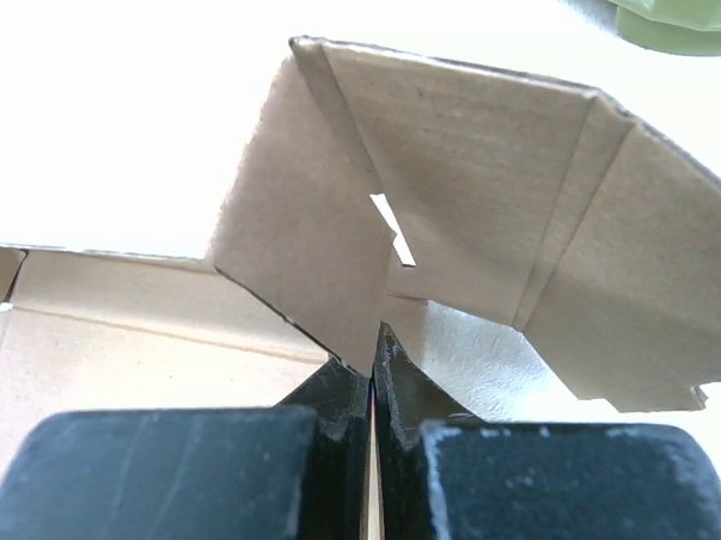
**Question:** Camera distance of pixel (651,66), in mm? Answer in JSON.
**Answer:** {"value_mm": 163}

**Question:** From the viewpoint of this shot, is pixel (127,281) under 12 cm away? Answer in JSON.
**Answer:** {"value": false}

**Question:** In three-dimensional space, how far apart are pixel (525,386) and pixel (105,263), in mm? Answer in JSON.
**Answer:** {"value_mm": 186}

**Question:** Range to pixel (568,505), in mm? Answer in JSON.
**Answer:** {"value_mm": 29}

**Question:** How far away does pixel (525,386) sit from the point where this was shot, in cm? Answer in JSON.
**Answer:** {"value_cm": 16.2}

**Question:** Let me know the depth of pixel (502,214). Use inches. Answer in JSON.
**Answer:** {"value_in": 3.0}

